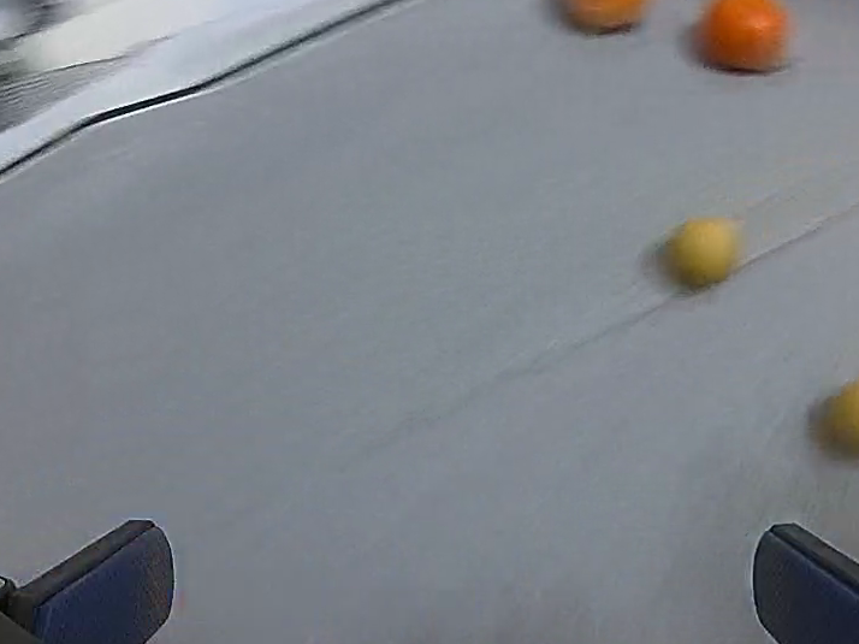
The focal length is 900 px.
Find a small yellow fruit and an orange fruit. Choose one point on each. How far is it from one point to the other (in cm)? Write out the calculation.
Small yellow fruit: at (705, 252), depth ~ 31.2 cm
Orange fruit: at (745, 23), depth ~ 36.8 cm
Difference across the image ~ 11.3 cm
Depth difference = 36.8 - 31.2 = 5.6 cm
Distance = sqrt(difference across the image**2 + depth difference**2) = sqrt(11.3**2 + 5.6**2) = 12.6 cm
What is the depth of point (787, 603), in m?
0.13
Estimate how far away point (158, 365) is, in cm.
32.0
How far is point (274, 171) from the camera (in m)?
0.37
